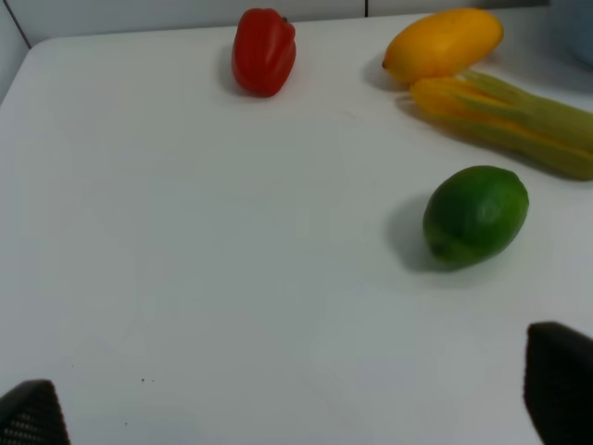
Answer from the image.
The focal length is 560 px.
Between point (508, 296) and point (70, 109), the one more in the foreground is point (508, 296).
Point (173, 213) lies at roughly 47.8 cm from the camera.
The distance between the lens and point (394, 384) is 37.4 cm.
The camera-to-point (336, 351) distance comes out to 39.0 cm.
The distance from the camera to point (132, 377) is 38.8 cm.
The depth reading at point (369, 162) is 50.1 cm.
